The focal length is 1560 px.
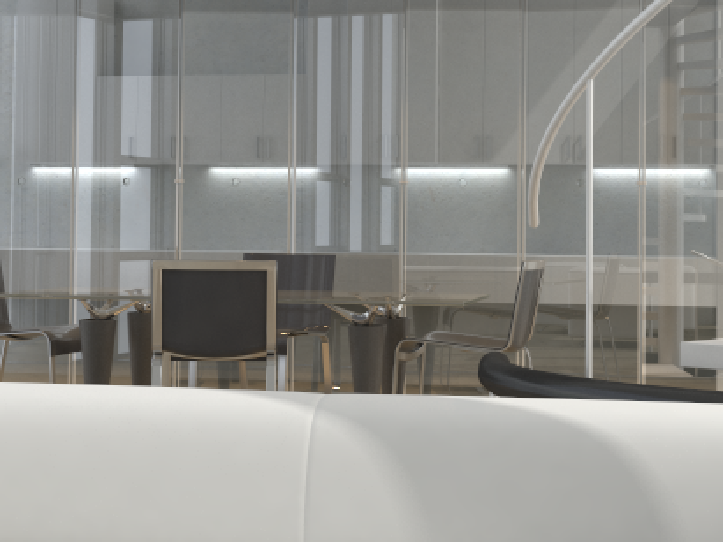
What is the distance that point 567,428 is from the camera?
3189 millimetres

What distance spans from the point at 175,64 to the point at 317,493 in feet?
20.2

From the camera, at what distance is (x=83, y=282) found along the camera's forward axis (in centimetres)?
929

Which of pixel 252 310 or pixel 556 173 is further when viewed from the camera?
pixel 556 173

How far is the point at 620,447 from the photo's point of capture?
124 inches

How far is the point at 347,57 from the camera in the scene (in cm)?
890

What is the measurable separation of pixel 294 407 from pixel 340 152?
18.6 feet

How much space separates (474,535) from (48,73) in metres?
6.69

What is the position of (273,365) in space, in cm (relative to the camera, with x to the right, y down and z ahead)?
(-38, 41, 689)

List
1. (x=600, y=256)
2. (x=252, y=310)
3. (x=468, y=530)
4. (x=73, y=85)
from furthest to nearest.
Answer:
(x=73, y=85) → (x=600, y=256) → (x=252, y=310) → (x=468, y=530)

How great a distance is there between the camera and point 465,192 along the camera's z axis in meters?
8.77

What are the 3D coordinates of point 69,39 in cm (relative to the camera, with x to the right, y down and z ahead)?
(-174, -138, 928)

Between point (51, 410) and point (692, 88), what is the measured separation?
580 cm

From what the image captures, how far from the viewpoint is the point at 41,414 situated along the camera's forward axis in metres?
3.42

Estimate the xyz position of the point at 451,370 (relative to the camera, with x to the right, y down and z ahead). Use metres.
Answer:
(0.51, 0.55, 8.81)

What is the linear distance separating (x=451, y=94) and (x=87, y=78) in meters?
2.20

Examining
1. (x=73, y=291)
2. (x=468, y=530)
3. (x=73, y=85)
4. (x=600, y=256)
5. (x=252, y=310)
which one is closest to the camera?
(x=468, y=530)

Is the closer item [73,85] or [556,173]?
[556,173]

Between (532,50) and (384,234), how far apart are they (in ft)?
4.38

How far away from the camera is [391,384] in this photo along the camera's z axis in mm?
7791

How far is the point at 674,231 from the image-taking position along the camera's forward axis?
8521 mm

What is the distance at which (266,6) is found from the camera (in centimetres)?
900

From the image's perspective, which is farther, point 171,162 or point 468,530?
point 171,162
